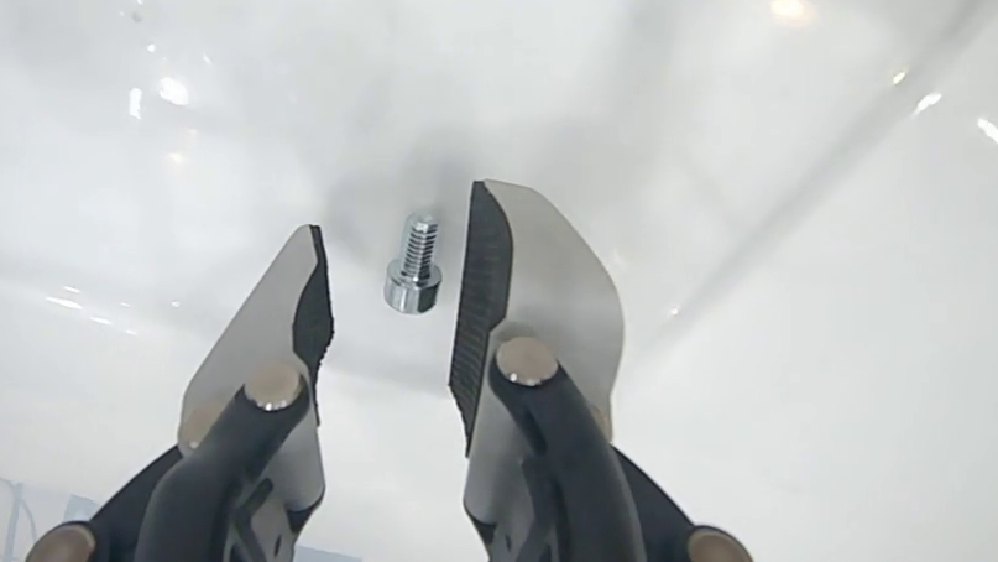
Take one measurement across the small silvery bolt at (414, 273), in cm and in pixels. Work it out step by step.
Real span: about 2.6 cm
Edge pixels: (409, 313), (423, 211)
Apparent span = sqrt((423 - 409)^2 + (313 - 211)^2) = 103 px
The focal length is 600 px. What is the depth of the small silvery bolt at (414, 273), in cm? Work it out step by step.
Depth = focal length * real span / apparent span = 600 * 2.6 / 103 = 15.1 cm
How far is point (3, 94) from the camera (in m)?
0.126
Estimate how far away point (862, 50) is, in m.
0.108
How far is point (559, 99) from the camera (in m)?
0.118
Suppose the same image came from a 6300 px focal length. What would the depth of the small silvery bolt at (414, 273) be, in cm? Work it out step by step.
Depth = focal length * real span / apparent span = 6300 * 2.6 / 103 = 159.0 cm
